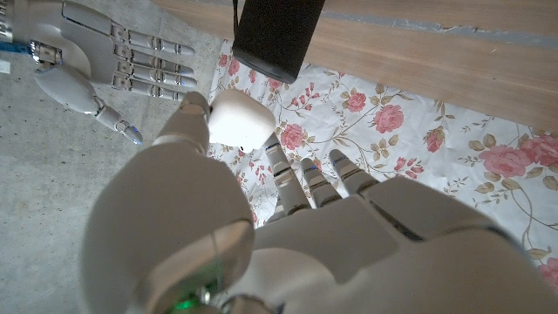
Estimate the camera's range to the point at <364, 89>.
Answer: Around 0.49 m.
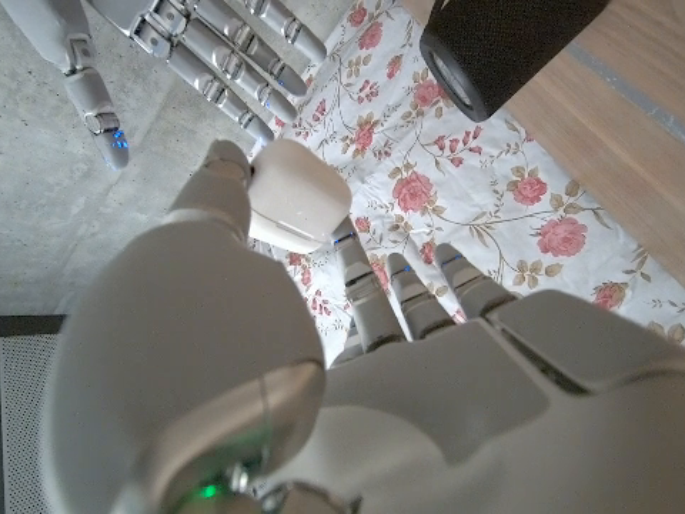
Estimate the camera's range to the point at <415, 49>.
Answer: Around 0.69 m.
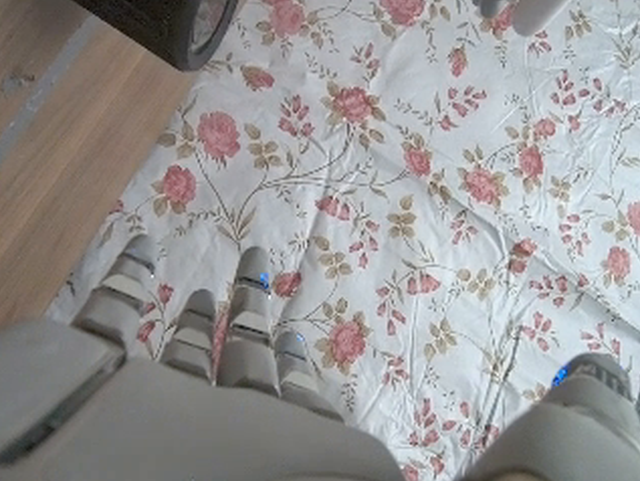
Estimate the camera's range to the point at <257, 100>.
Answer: Around 0.67 m.
